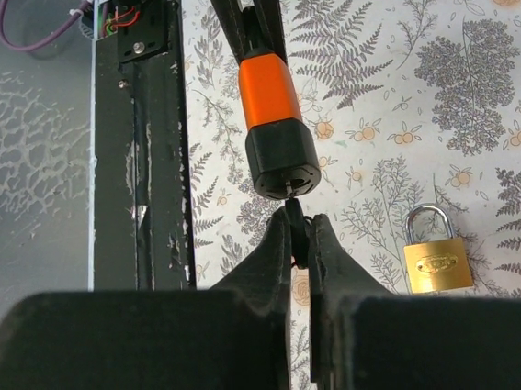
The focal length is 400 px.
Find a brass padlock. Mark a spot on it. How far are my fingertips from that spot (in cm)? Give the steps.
Where the fingertips would meet: pixel (302, 223), depth ~ 14.9 cm
Brass padlock: pixel (437, 263), depth ~ 31.7 cm
Ahead = object depth - fingertip depth = 31.7 - 14.9 = 16.8 cm
Right of the fingertips ~ 10.7 cm
Down from the fingertips ~ 5.3 cm
Straight-line distance = sqrt(ahead**2 + right**2 + down**2) = sqrt(16.8**2 + 10.7**2 + 5.3**2) = 20.6 cm
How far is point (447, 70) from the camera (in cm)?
36.8
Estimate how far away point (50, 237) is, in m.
0.47
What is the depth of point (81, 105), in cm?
50.4
